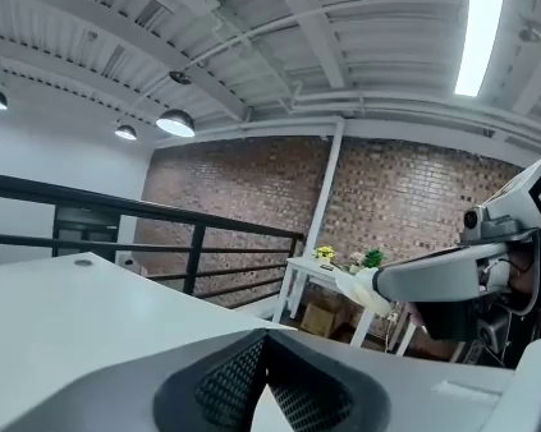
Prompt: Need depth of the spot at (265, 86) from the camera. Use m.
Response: 2.57 m.

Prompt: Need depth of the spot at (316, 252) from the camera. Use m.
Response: 1.76 m.

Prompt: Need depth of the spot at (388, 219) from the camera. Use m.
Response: 1.93 m.

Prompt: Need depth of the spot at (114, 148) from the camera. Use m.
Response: 3.95 m.

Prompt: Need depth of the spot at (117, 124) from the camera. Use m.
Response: 3.86 m.

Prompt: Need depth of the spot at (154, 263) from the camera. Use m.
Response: 4.07 m.

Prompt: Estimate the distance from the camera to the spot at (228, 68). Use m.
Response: 2.36 m.

